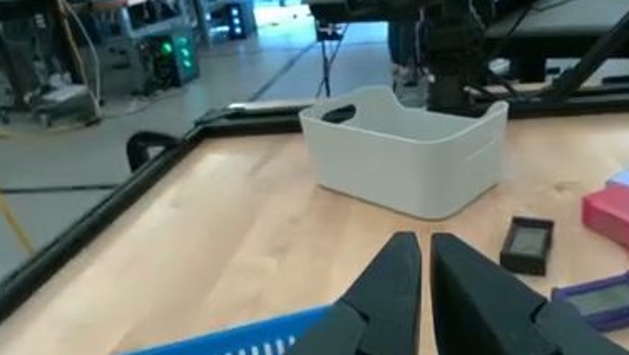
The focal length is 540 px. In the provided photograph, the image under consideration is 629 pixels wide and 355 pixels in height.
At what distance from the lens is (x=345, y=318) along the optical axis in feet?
0.230

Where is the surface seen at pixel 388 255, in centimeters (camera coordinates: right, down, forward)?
(1.3, 1.3, 9.3)

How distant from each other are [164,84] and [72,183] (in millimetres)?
1948

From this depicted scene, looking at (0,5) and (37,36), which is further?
(37,36)

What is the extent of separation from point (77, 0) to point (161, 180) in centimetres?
412.4

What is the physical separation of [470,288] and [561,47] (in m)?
1.009

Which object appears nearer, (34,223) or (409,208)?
(409,208)

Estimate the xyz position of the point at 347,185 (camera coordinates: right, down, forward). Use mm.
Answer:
(36, 8, 571)

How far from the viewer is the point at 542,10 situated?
1.100 meters

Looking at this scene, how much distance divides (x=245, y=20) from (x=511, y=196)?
5124 millimetres

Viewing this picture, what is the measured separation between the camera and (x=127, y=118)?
4.184 metres

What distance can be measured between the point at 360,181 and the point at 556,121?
0.329 meters

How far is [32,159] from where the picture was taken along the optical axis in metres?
3.643

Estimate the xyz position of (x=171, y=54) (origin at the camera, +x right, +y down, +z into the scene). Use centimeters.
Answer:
(-122.3, -106.7, 479.3)

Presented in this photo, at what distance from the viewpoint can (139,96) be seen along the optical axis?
4.778m

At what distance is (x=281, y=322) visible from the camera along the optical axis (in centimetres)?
31.5

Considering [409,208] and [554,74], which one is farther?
[554,74]

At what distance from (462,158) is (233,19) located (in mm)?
5174

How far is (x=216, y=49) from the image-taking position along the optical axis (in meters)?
5.482

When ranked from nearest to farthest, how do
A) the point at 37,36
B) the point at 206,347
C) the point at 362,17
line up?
the point at 206,347 → the point at 362,17 → the point at 37,36

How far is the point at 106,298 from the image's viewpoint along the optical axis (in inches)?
18.57

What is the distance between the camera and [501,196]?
0.530 meters

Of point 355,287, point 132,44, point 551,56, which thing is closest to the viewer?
point 355,287
